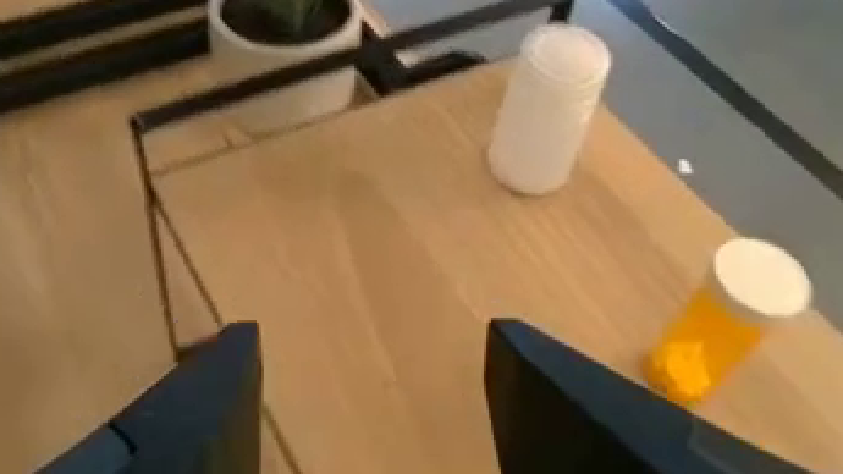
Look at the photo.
Question: Rejecting the object shown lower in the frame, which of the orange-yellow bottle @ <753, 291> or the white bottle @ <565, 57> would be chosen?
Answer: the white bottle

Question: If a grasp were aimed at the exact centre of this view, on which side of the gripper would the white bottle @ <565, 57> be, left or right?
Answer: right

Question: Suppose a camera move to centre the white bottle @ <565, 57> is too small. Which side of centre will the white bottle @ <565, 57> still be on, right or left?
Answer: right

